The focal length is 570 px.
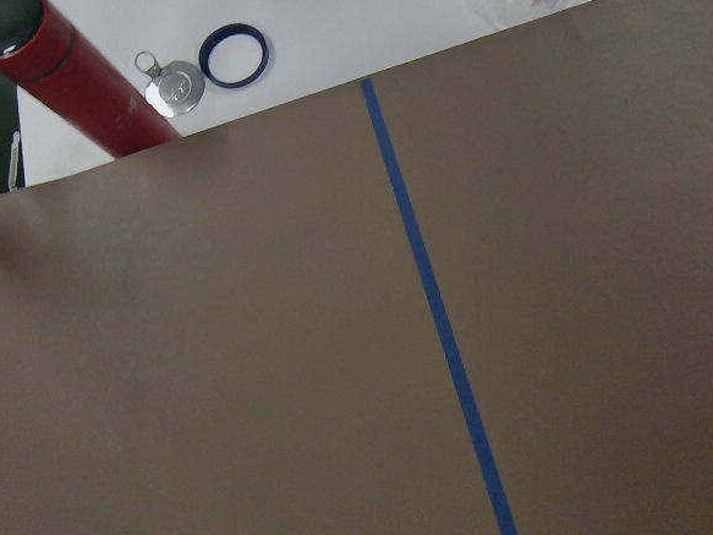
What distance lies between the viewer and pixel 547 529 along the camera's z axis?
36.3cm

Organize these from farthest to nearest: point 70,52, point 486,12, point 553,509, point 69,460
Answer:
1. point 486,12
2. point 69,460
3. point 70,52
4. point 553,509

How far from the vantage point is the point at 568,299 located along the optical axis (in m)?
0.394

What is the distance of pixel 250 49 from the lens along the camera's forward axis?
1.998 feet

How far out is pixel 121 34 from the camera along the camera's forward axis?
644 millimetres

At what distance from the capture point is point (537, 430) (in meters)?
0.377

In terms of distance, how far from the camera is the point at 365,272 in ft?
1.383

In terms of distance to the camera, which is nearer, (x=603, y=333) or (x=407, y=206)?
(x=603, y=333)

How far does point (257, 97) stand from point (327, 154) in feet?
0.610

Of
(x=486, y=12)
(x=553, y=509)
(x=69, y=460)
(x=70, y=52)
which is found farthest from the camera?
(x=486, y=12)

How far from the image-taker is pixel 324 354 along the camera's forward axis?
0.412 meters

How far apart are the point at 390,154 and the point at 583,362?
0.670 ft

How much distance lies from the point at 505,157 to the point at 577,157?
0.051m

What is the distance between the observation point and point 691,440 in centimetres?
36.1

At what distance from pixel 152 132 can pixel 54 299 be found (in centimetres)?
16.0

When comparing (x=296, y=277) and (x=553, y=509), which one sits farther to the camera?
(x=296, y=277)

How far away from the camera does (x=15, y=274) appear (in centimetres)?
46.9

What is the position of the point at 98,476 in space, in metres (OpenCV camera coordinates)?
(-0.192, 0.155, 0.418)

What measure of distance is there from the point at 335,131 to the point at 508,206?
14.7 centimetres

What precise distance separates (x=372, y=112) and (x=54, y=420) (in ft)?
1.132

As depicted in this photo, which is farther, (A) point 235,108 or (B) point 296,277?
(A) point 235,108

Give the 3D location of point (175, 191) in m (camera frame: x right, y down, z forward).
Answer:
(-0.149, -0.062, 0.463)

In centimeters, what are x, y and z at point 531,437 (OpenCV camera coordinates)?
(11.5, 11.2, 37.7)
